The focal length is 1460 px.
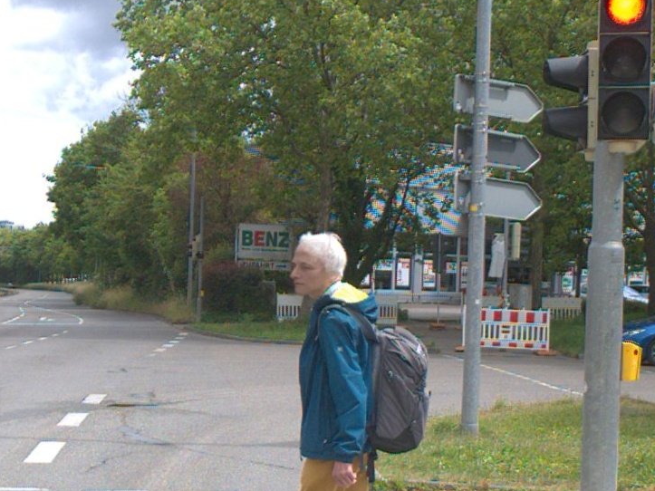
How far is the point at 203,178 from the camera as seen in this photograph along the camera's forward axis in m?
58.7

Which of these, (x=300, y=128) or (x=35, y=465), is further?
(x=300, y=128)

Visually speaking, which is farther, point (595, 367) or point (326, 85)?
point (326, 85)

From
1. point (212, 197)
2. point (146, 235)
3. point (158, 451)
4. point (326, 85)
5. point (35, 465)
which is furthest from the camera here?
point (146, 235)

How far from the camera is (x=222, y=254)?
182ft

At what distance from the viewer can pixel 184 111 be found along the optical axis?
4294 centimetres

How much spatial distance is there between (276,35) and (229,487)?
33.0 metres

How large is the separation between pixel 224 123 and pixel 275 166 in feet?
7.81

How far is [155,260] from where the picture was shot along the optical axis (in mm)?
70334

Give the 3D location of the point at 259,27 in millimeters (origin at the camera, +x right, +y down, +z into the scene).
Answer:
(-2110, -6381, 45129)

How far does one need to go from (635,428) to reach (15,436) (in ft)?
21.0

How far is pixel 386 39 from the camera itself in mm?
39976

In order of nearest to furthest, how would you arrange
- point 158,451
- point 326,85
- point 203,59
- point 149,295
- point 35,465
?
point 35,465 < point 158,451 < point 203,59 < point 326,85 < point 149,295

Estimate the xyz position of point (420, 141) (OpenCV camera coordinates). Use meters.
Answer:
(2.87, -3.07, 46.02)

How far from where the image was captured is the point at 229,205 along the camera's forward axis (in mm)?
58368

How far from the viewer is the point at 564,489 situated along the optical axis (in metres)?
11.1

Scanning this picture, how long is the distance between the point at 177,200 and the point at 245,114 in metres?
13.2

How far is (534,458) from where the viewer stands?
1232cm

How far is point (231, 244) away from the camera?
5581 centimetres

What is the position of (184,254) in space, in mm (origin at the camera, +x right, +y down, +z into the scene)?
(-5835, 338, 59563)

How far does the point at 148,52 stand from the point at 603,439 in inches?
1123

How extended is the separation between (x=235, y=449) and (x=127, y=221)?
57.7 m

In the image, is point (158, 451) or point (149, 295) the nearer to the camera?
point (158, 451)
